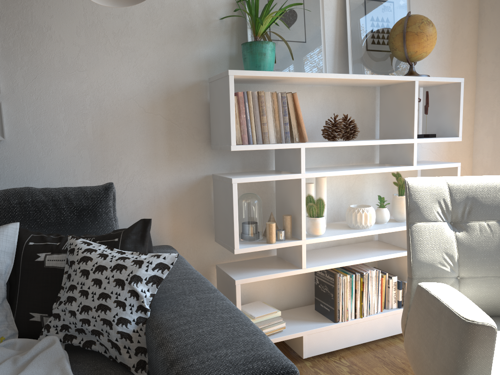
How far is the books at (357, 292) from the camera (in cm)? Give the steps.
Opposite edges: (357, 272), (357, 318)
Physical size ≈ 21.6 cm
Size in the image = 318 − 272 = 46 px
Focal length ≈ 430 px
Distance from the camera = focal length × physical size ÷ size in the image = 430 × 21.6 ÷ 46 = 201.9 cm
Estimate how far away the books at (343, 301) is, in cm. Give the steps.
Opposite edges: (344, 275), (343, 321)
Physical size ≈ 21.1 cm
Size in the image = √((344 − 343)² + (321 − 275)²) = 46 px
Distance from the camera = focal length × physical size ÷ size in the image = 430 × 21.1 ÷ 46 = 197.2 cm
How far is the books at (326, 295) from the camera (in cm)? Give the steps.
Opposite edges: (331, 269), (332, 321)
Physical size ≈ 23.7 cm
Size in the image = √((332 − 331)² + (321 − 269)²) = 52 px
Distance from the camera = focal length × physical size ÷ size in the image = 430 × 23.7 ÷ 52 = 196.0 cm
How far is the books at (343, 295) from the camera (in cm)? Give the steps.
Opposite edges: (340, 268), (347, 320)
Physical size ≈ 24.1 cm
Size in the image = √((347 − 340)² + (320 − 268)²) = 52 px
Distance from the camera = focal length × physical size ÷ size in the image = 430 × 24.1 ÷ 52 = 199.3 cm
